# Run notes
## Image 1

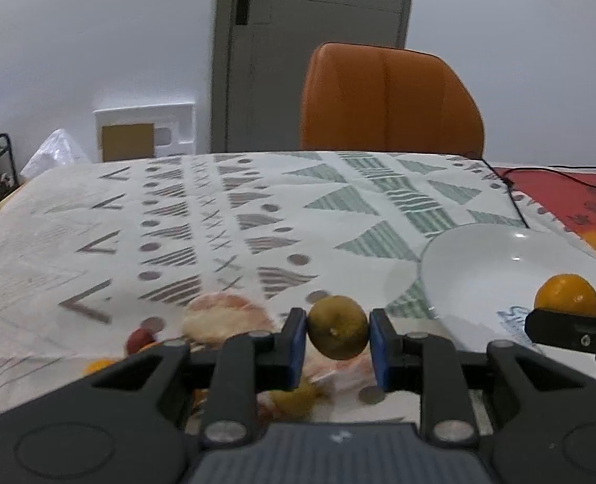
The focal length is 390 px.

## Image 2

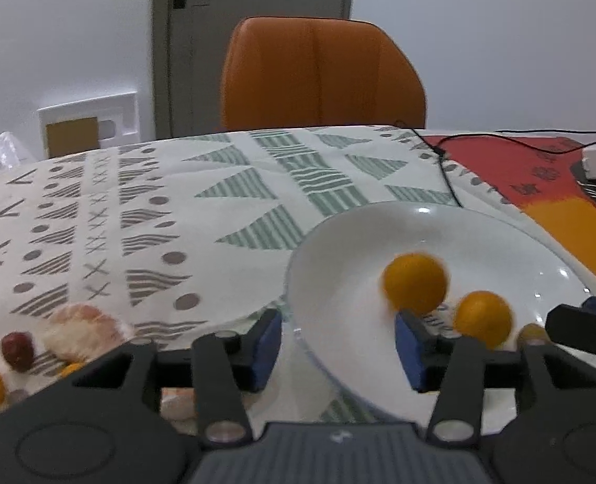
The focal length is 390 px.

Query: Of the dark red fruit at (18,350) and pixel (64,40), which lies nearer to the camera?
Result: The dark red fruit at (18,350)
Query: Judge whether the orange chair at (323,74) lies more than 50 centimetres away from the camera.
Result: Yep
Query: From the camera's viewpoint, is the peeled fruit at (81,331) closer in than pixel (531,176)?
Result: Yep
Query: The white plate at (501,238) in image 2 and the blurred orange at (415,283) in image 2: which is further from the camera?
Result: The white plate
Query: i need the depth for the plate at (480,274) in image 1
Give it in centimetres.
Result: About 31 centimetres
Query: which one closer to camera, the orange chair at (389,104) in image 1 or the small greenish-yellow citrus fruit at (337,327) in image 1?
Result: The small greenish-yellow citrus fruit
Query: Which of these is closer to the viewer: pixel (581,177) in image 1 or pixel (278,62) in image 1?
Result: Pixel (581,177) in image 1
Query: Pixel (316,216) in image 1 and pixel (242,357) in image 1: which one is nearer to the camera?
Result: Pixel (242,357) in image 1
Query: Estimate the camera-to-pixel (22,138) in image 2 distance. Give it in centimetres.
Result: About 136 centimetres
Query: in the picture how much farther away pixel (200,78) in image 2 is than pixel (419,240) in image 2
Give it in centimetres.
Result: About 124 centimetres
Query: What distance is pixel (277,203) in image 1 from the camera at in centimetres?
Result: About 41 centimetres
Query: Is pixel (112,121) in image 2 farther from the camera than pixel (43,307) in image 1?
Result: Yep
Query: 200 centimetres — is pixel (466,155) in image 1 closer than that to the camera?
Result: Yep
